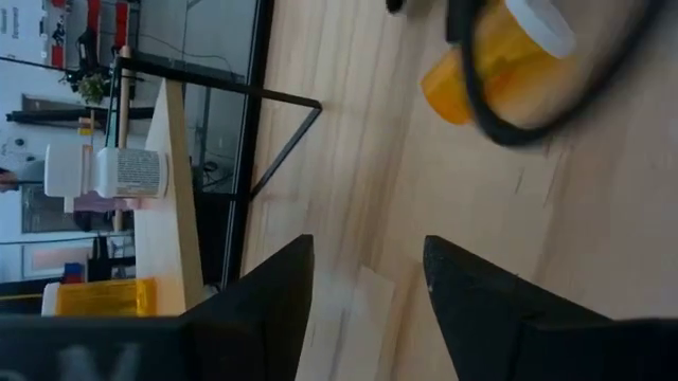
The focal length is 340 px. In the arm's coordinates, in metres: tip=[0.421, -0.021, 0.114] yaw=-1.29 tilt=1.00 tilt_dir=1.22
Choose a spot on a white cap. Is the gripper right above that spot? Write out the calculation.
White cap: at (65, 153)
Where the gripper would land: (535, 252)
Gap right in the image ≈ -0.184 m
Gap up in the image ≈ 0.061 m
Image right, in the arm's axes = (cos(yaw), sin(yaw)) = (cos(-1.29), sin(-1.29)) = (0.277, -0.961)
Image up, in the arm's axes = (-sin(yaw), cos(yaw)) = (0.961, 0.277)
Move = gap right × image right + gap up × image up = -0.184 × (0.277, -0.961) + 0.061 × (0.961, 0.277) = (0.008, 0.194) m
New position = tip + move = (0.421, -0.021) + (0.008, 0.194) = (0.429, 0.173) m
Length of the move = √(0.008² + 0.194²) = 0.194 m
Lined up (within 0.02 m)? 0.194 ≥ 0.02, so no
